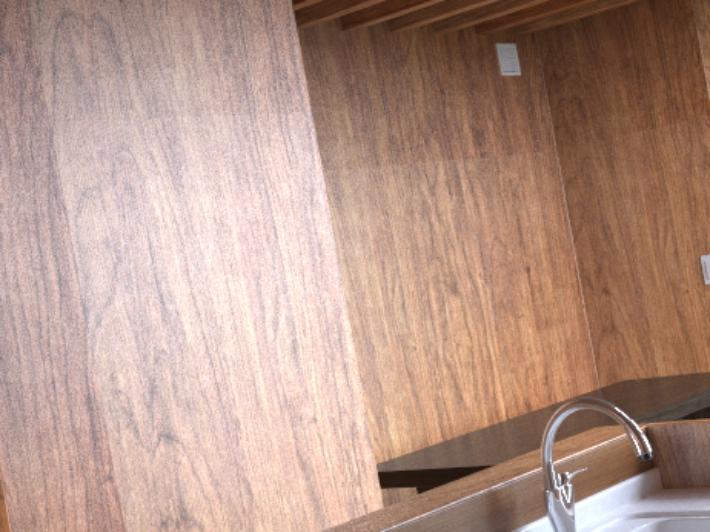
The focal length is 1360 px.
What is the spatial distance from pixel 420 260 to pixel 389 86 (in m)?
0.71

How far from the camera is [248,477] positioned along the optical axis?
10.1 feet

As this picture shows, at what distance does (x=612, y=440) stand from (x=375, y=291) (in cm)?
267

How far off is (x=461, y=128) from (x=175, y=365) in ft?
9.92

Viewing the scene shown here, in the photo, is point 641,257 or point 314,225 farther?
point 641,257

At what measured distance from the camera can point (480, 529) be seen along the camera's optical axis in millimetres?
2332

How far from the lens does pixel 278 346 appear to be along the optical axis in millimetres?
3189

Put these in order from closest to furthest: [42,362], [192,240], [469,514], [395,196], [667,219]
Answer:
[469,514] < [42,362] < [192,240] < [395,196] < [667,219]

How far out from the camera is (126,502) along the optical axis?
284cm

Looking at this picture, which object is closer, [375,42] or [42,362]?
[42,362]

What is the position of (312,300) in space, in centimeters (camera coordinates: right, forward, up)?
(-10, 328, -8)

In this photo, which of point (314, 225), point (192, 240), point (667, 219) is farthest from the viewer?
point (667, 219)

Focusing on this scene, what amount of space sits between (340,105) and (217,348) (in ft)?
7.74

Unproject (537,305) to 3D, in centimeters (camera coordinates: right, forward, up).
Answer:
(80, 598, -17)

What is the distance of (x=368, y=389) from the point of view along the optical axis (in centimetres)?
517

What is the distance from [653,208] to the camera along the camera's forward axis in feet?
19.4

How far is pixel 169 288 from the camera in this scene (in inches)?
118

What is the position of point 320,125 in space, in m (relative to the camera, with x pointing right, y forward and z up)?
(-0.13, 5.18, 0.53)

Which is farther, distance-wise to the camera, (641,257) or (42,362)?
(641,257)

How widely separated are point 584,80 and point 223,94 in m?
3.24

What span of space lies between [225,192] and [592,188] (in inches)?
130

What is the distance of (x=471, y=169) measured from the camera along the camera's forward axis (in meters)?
5.78

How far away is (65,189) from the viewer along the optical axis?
2841mm
